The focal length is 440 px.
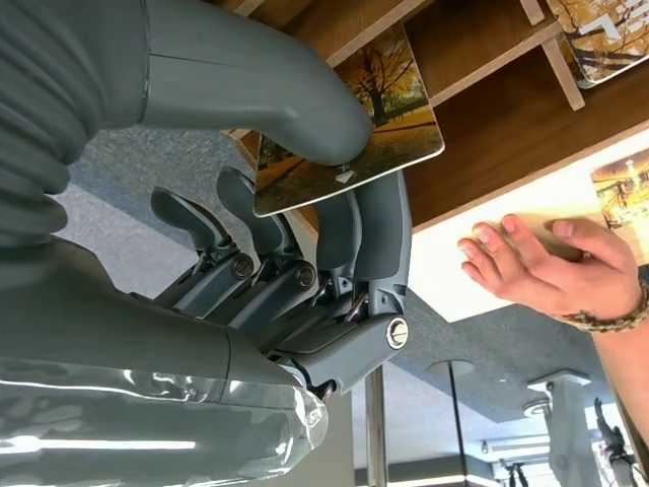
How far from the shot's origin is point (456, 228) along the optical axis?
354 mm

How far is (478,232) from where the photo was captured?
35.0cm

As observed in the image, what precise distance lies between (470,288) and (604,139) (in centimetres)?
34.1

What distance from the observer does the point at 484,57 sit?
0.102 metres

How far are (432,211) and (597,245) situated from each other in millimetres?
277

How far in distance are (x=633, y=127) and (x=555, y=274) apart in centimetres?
26.9

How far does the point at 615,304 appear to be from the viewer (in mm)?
341

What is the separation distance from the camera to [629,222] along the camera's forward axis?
33.7 centimetres

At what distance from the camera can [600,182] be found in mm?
303

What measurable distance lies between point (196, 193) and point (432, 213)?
1217 millimetres

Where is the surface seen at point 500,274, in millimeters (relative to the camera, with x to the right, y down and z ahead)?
(150, 26, 359)

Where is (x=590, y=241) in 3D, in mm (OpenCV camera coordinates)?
(213, -1, 330)

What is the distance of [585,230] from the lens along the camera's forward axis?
1.079 ft

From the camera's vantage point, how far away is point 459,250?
14.74 inches

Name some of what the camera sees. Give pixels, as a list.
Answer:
- card (403, 121)
